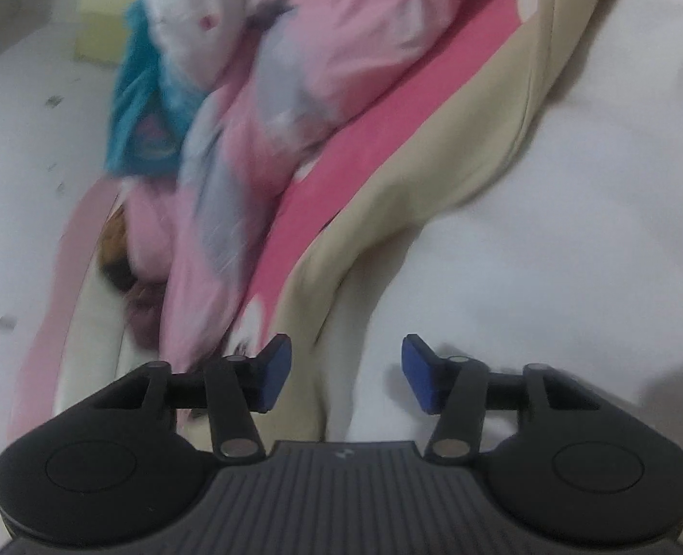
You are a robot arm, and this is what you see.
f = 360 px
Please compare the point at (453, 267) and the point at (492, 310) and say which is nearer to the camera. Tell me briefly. The point at (492, 310), I think.
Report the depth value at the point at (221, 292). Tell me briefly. I'd estimate 525 millimeters.
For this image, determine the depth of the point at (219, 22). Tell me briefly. Looks like 385 millimeters.
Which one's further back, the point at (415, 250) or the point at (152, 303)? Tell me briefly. The point at (152, 303), I'd say.
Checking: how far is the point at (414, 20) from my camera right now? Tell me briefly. I'd say 206 millimeters.
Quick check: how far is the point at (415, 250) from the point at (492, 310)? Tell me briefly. Just about 60 millimeters.
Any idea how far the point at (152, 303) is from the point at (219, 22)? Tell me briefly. It comes to 711 millimeters.
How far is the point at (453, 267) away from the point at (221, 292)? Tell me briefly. Looks like 431 millimeters.
